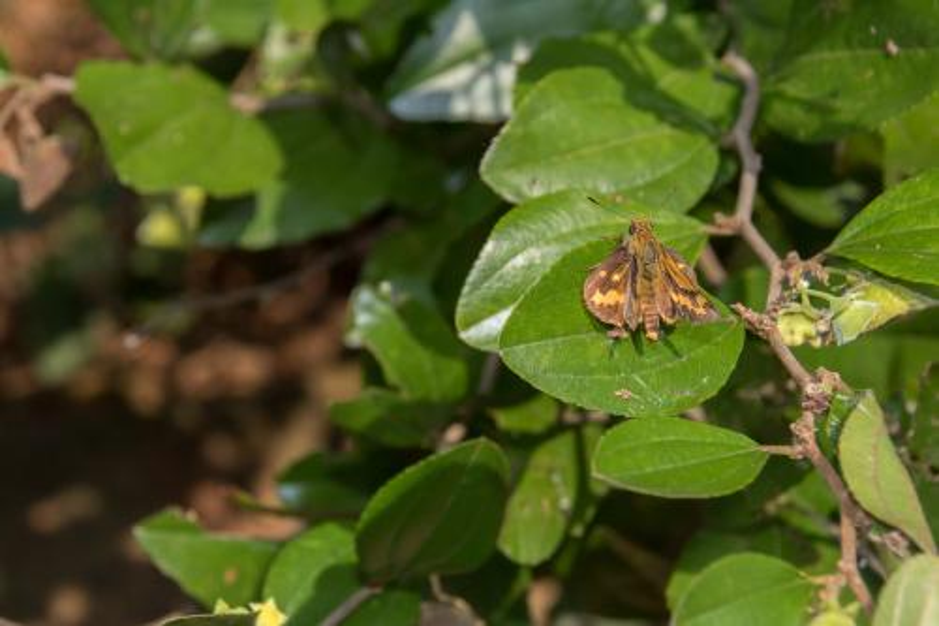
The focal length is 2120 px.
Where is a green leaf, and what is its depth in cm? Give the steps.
Location: (545, 249)
Edge pixels: (461, 294), (680, 215)
Span in pixels = sqrt((680 - 461)^2 + (294 - 215)^2) = 233 px
True span ≈ 4.4 cm
Distance = focal length * true span / span in pixels = 2120 * 4.4 / 233 = 40.0 cm
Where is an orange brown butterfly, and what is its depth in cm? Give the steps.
Location: (645, 286)
Edge pixels: (588, 275), (716, 311)
Span in pixels = sqrt((716 - 588)^2 + (311 - 275)^2) = 133 px
True span ≈ 2.4 cm
Distance = focal length * true span / span in pixels = 2120 * 2.4 / 133 = 38.3 cm
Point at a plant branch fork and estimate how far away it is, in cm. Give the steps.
Location: (769, 329)
Edge pixels: (723, 59), (870, 611)
Span in pixels = sqrt((870 - 723)^2 + (611 - 59)^2) = 571 px
True span ≈ 10.4 cm
Distance = focal length * true span / span in pixels = 2120 * 10.4 / 571 = 38.6 cm
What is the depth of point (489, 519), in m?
0.438
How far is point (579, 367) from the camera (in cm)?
37.5
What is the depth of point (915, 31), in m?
0.423
